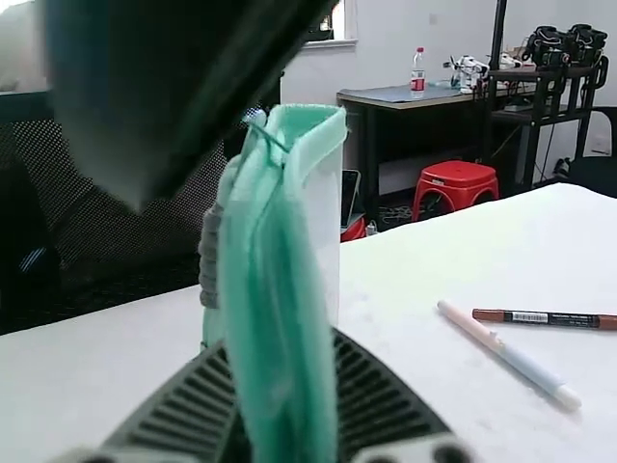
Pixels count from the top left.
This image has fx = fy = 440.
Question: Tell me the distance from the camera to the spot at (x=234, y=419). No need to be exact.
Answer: 0.09 meters

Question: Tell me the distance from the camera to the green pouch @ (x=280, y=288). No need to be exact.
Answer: 0.10 meters

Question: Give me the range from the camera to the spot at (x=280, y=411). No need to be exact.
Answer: 0.09 meters

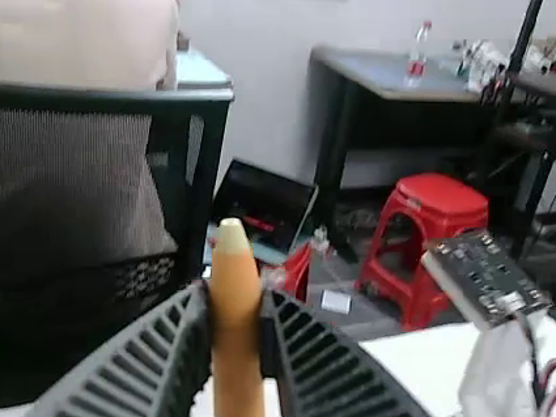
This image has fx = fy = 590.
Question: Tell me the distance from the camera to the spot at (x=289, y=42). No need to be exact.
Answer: 2.53 meters

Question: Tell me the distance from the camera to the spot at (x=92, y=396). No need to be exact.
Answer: 0.09 meters

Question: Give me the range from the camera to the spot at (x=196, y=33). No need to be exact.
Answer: 2.36 meters

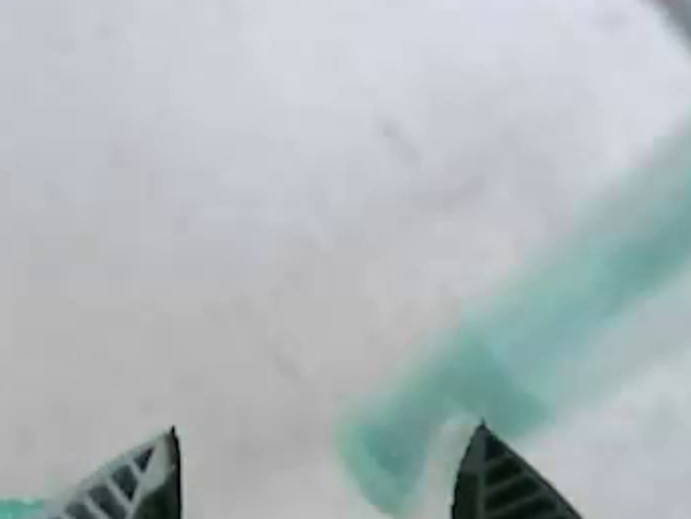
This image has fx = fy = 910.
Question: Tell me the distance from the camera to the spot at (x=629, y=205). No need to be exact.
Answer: 0.28 meters

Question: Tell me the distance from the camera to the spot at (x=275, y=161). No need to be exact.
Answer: 0.28 meters

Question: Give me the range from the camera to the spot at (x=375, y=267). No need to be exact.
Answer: 0.28 meters

